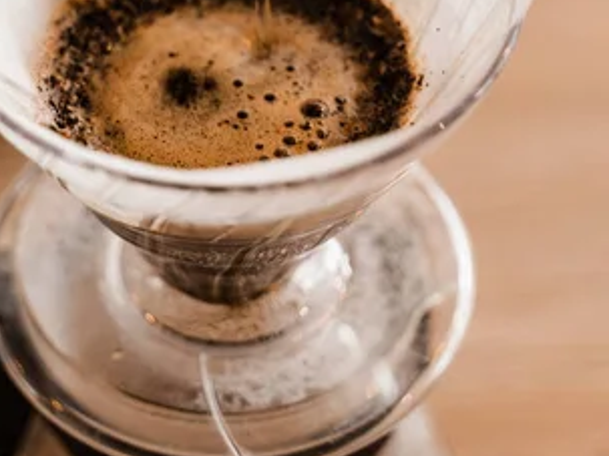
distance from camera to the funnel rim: 37.9 cm.
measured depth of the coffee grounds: 45.1 cm.
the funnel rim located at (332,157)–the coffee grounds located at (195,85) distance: 7.6 cm.
